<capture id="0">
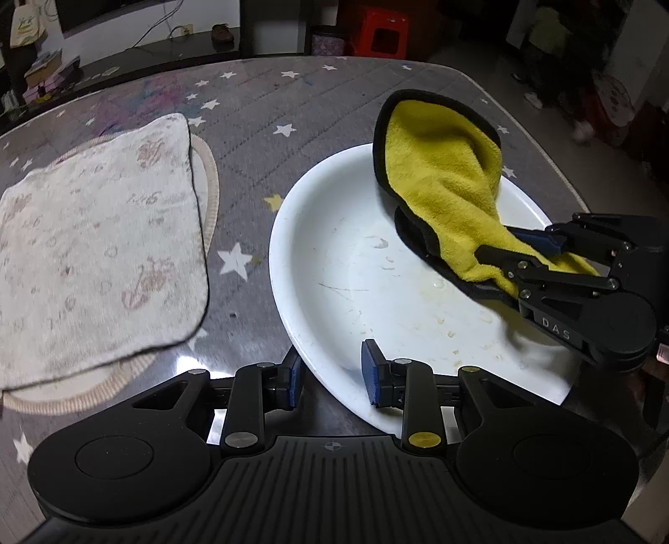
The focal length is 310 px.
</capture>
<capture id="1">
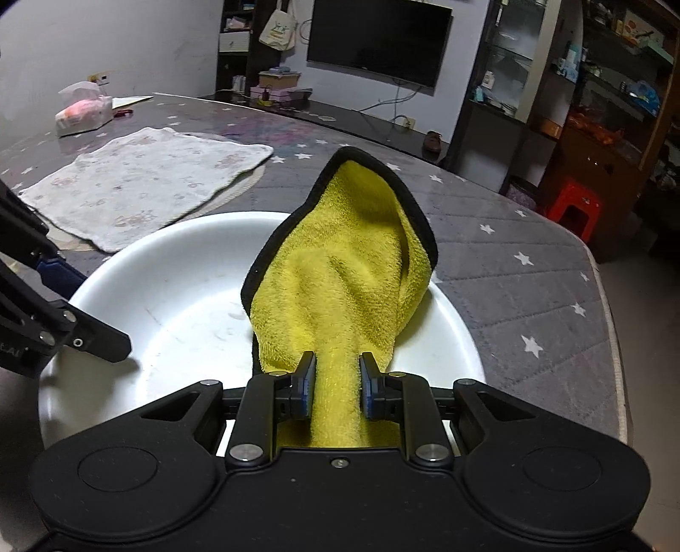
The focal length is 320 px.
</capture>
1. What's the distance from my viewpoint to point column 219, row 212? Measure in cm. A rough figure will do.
28 cm.
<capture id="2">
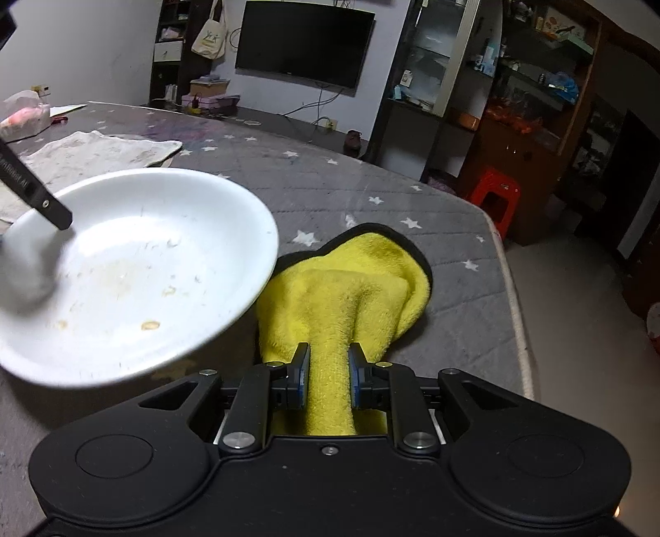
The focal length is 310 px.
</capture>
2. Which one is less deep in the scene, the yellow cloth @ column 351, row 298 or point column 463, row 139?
The yellow cloth @ column 351, row 298.
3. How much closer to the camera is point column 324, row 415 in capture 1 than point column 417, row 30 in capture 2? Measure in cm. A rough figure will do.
124 cm.
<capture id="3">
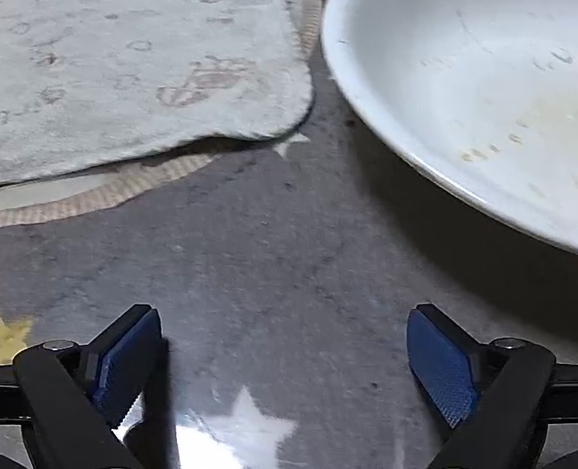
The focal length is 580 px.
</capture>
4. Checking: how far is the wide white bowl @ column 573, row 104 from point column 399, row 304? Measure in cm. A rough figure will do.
14 cm.
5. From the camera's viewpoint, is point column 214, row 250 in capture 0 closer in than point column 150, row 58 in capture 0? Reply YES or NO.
YES.
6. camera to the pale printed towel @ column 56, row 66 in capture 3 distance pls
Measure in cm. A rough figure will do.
27 cm.
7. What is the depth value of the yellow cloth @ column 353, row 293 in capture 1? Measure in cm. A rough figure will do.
16 cm.
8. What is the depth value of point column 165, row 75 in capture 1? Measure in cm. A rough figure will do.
172 cm.
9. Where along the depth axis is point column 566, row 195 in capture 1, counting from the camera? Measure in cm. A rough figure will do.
145 cm.
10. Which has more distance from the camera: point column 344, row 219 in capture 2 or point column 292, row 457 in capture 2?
Point column 344, row 219 in capture 2.
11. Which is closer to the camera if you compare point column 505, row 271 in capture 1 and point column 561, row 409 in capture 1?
Point column 561, row 409 in capture 1.
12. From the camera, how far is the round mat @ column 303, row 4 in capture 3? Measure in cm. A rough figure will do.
30 cm.
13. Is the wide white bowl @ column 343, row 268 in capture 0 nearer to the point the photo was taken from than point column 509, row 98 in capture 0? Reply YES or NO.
YES.
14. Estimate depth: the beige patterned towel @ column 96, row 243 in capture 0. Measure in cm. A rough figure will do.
21 cm.
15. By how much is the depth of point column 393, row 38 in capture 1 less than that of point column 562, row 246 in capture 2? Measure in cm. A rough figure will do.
85 cm.
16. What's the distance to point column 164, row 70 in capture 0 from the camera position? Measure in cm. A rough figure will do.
120 cm.
